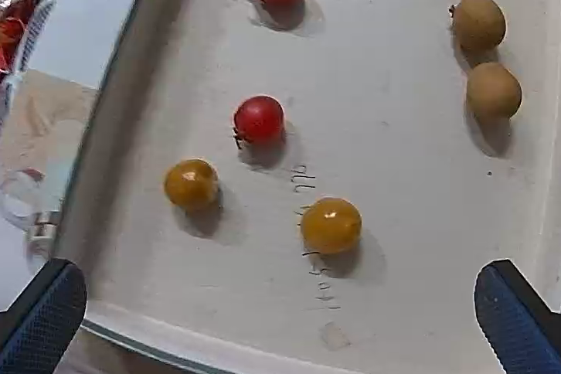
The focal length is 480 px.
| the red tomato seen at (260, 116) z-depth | 19.3 centimeters |
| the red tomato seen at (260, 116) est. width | 2.0 centimeters |
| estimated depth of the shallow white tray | 18.8 centimeters |
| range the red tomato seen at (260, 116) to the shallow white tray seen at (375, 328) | 10.3 centimeters |
